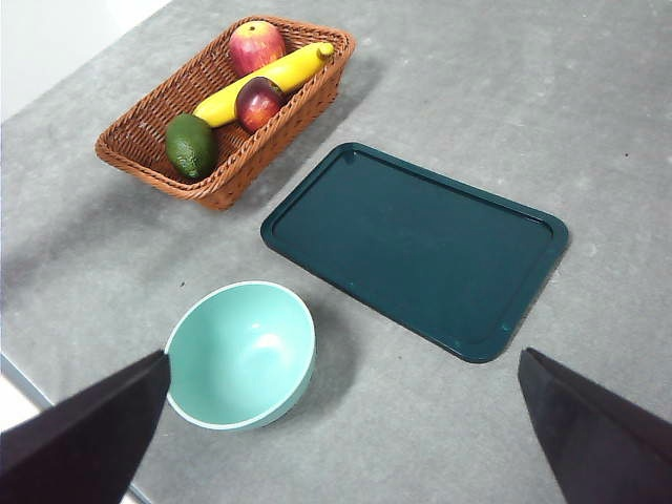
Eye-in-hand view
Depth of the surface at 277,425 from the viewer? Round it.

38cm

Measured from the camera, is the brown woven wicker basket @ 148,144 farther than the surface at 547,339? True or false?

true

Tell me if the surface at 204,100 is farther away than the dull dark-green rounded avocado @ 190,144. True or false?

true

